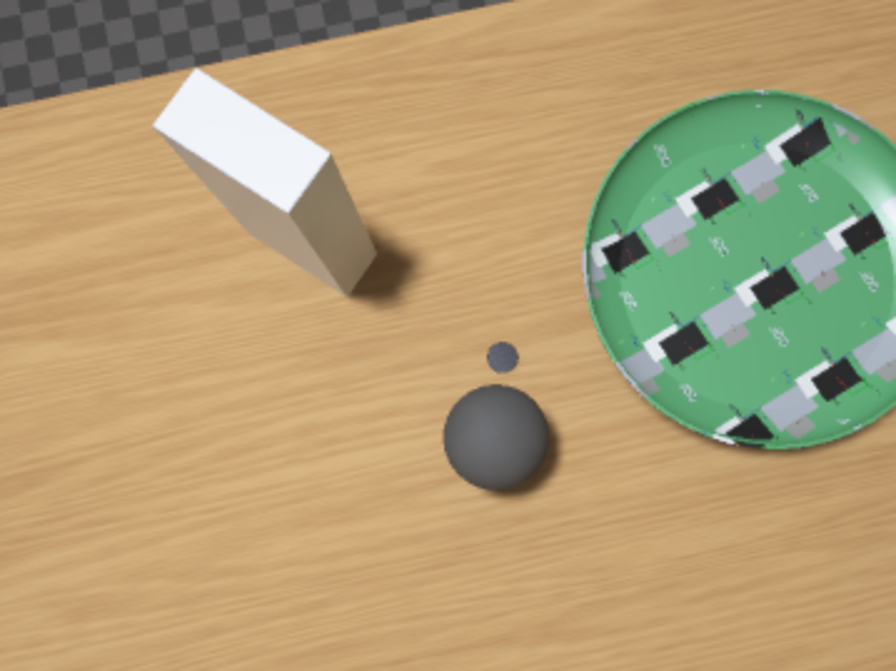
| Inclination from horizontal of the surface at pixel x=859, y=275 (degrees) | 0 |
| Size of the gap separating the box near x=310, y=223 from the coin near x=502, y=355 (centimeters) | 10 |
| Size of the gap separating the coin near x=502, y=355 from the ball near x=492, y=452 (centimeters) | 2 |
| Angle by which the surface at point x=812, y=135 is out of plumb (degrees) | 62 |
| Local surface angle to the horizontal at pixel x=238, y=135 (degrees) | 0 |
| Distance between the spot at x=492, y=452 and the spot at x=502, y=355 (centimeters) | 9 |
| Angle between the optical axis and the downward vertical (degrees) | 13 |
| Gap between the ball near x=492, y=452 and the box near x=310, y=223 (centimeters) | 11 |
